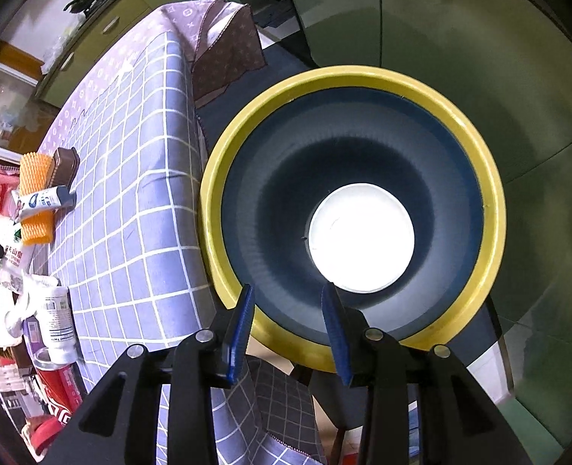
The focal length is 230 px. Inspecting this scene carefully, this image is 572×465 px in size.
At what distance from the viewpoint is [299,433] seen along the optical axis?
0.202 meters

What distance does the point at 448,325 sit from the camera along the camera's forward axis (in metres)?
0.118

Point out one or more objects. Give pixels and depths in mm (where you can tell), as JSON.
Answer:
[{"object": "yellow-rimmed dark bin", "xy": [492, 197]}, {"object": "checked tablecloth", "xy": [135, 183], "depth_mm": 140}]

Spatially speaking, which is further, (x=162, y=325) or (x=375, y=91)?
(x=375, y=91)

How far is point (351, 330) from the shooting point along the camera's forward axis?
0.082 m

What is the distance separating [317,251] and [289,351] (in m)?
0.108

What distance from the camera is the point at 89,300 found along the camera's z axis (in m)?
0.151

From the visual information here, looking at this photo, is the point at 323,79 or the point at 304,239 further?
the point at 304,239

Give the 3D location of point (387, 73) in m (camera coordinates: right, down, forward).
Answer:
(0.083, -0.129, 0.144)

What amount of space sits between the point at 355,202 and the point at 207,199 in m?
0.139

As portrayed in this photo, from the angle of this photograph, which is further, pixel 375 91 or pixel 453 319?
pixel 375 91

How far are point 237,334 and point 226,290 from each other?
0.077 meters

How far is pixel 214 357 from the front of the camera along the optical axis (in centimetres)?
7.1

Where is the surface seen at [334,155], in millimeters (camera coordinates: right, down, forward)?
(45, -72, 206)

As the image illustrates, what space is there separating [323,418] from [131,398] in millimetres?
989

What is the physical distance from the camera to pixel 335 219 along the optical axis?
0.225 meters

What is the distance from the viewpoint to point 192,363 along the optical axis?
0.063 m

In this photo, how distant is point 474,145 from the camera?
122mm
